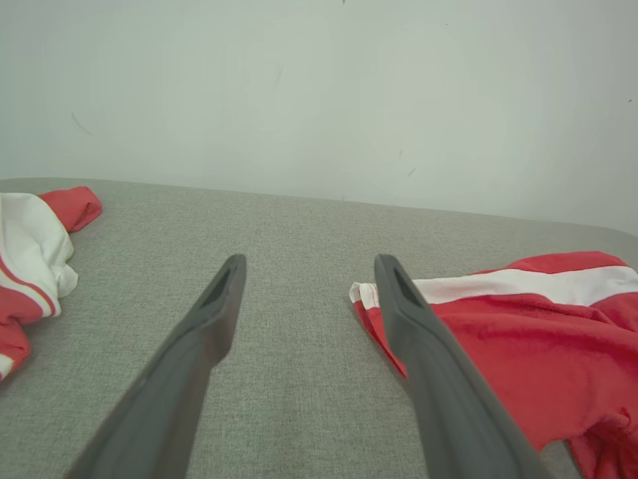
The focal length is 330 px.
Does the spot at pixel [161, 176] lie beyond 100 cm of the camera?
No.
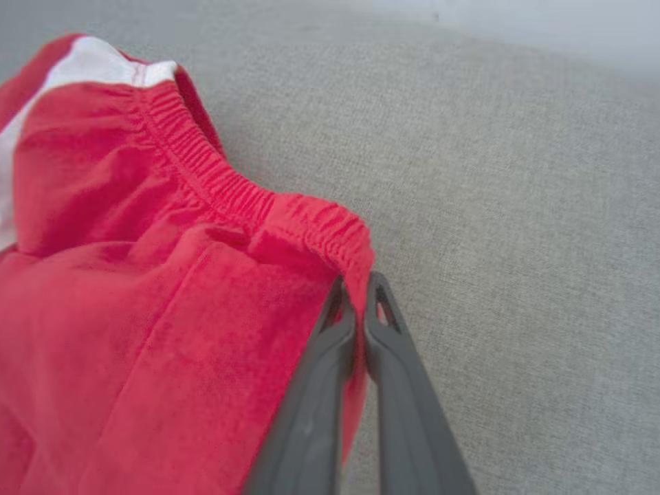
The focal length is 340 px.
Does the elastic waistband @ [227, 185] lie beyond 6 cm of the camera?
Yes.
